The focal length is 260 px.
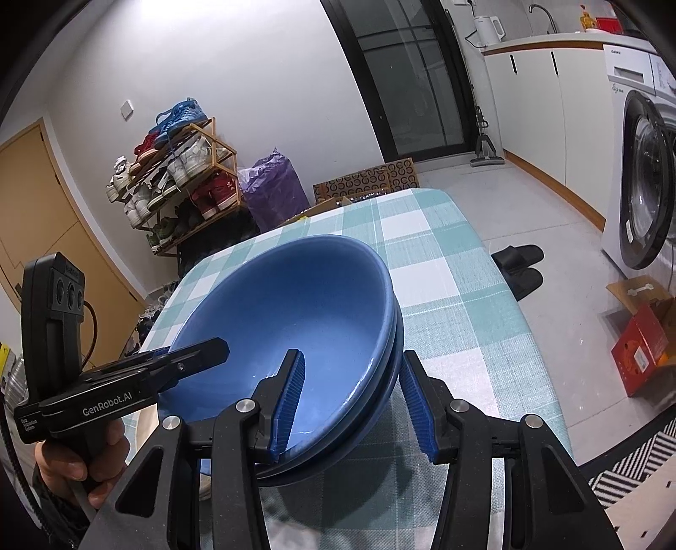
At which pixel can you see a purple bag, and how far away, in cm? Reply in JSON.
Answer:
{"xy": [272, 188], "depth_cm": 92.6}

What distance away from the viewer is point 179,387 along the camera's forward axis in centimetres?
14.8

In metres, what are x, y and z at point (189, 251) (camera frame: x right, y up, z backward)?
(-0.931, 0.238, -1.284)

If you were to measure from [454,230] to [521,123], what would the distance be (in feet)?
4.976

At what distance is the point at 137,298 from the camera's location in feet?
5.472

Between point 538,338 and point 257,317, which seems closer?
point 257,317

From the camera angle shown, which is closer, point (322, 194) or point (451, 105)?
point (322, 194)

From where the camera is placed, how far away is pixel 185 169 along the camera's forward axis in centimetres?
84.5

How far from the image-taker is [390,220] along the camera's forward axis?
445 millimetres

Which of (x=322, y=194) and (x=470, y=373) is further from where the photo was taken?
(x=322, y=194)

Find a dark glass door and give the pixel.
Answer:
[414, 71]

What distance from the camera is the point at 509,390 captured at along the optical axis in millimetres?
179

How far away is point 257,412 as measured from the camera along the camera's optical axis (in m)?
0.073

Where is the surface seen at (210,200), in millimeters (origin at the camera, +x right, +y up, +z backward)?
(-632, 416, -993)

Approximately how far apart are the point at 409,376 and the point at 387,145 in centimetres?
189.8

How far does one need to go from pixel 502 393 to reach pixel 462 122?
1.959 m

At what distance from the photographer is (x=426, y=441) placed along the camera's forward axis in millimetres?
72

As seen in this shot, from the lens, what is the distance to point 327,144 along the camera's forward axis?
1.066 m

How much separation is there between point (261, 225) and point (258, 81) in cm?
70.1
